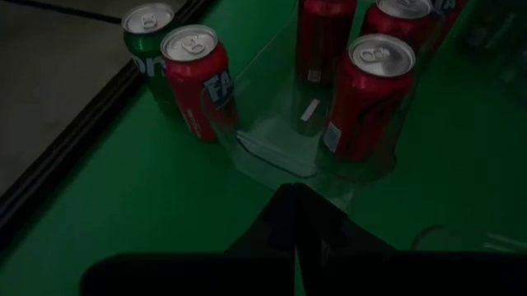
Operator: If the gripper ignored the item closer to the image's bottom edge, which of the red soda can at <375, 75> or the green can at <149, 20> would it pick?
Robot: the green can
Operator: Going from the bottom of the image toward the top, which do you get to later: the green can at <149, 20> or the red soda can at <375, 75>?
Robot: the green can
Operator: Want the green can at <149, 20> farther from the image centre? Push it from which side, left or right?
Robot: right
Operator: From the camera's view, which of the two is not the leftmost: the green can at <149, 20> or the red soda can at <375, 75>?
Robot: the red soda can
